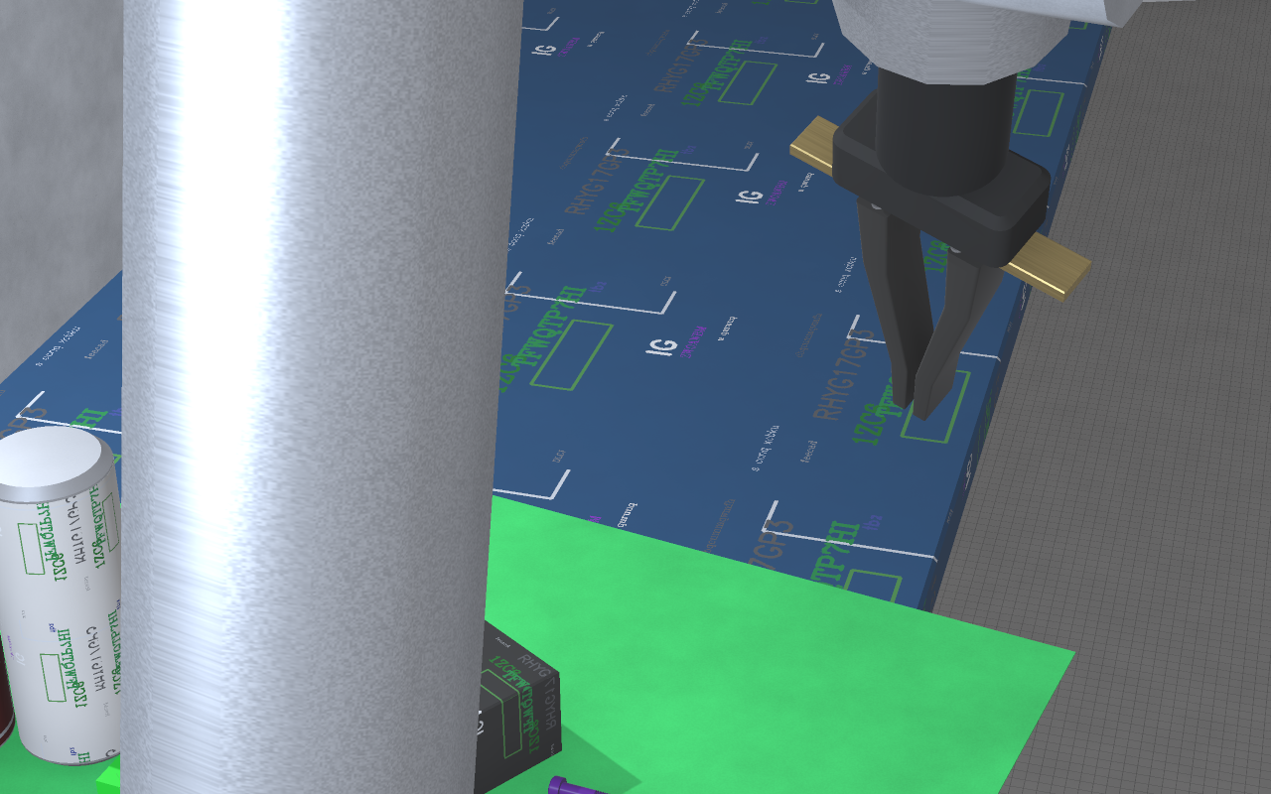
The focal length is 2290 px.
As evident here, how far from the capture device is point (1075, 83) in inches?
60.71

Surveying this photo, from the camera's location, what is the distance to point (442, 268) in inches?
17.46

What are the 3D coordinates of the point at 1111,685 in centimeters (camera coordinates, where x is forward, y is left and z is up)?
(247.4, -51.5, -31.2)

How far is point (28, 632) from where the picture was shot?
891mm

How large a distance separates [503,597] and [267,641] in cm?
57.2

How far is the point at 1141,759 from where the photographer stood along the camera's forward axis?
2365mm

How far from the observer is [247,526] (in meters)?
0.449

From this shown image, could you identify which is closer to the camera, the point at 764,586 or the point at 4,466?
the point at 4,466

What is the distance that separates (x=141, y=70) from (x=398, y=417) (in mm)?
82

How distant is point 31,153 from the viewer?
5.122ft

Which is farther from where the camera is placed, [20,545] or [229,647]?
[20,545]

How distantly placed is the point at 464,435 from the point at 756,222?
912mm

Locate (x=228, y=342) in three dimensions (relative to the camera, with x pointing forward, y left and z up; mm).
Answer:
(437, 78, 10)

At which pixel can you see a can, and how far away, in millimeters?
(62, 593), 881 millimeters

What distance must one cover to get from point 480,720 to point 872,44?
1.060 ft

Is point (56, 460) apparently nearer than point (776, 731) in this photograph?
Yes

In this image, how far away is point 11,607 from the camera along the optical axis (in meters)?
0.888

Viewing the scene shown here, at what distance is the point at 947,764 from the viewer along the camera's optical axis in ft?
3.032
